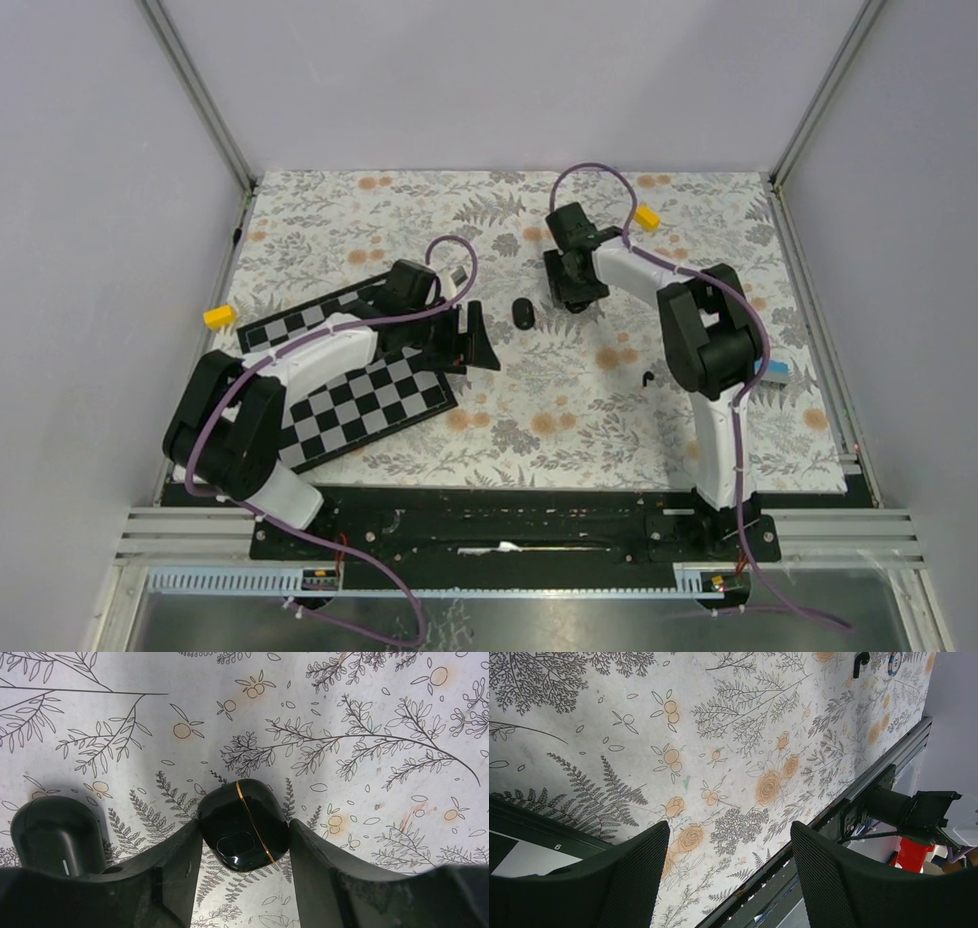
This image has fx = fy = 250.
For the next grasp on the metal rail at pixel x=868, y=777, shift left or shift right? Answer in JSON.
=> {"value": "right"}
How much does the wrist need to advance for the fingertips to be even with the metal rail at pixel x=868, y=777 in centimeters? Answer in JSON.
=> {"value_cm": 24.1}
